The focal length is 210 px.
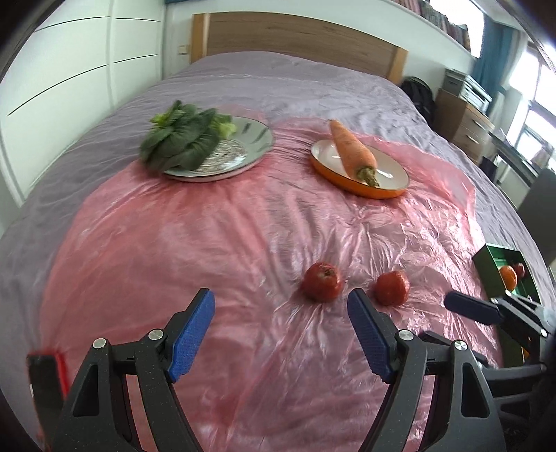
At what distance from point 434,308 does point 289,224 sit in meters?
0.174

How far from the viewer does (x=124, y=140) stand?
29.3 centimetres

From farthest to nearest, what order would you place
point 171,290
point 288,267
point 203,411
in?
point 288,267
point 171,290
point 203,411

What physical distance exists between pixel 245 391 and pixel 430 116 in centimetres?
190.2

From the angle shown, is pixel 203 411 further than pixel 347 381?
No

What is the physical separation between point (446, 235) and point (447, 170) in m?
0.184

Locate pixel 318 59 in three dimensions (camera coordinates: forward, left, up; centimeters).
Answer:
(107.0, -26.8, 119.2)

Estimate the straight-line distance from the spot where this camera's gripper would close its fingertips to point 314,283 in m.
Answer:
0.040

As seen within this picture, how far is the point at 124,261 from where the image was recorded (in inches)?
5.63

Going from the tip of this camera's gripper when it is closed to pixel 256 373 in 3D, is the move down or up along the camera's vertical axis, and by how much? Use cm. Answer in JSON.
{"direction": "down", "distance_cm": 5.8}

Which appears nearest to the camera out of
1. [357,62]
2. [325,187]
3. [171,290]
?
[171,290]

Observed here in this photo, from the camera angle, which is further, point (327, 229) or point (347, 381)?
point (327, 229)

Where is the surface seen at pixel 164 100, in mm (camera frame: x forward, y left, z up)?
(460, 327, 387)

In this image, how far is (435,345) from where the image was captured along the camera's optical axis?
6.4cm

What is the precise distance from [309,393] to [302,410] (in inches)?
0.54

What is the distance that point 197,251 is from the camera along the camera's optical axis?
6.66 inches

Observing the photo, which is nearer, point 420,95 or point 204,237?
point 204,237

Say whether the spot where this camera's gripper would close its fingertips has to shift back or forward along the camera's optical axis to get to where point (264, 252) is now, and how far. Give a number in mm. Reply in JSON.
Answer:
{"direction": "forward", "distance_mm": 53}

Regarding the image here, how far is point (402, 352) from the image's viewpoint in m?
0.062

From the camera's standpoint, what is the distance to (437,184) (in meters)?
0.322

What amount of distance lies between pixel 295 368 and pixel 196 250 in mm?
121

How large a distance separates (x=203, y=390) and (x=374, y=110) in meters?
0.925

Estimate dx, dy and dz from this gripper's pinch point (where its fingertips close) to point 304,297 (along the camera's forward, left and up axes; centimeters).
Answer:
(3.5, -2.1, -1.5)

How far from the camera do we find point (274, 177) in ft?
0.867

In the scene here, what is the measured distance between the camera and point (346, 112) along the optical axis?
1.814 ft

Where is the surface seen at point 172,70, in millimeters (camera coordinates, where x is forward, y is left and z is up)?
(1125, 820, 1262)

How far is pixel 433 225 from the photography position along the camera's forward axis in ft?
0.801
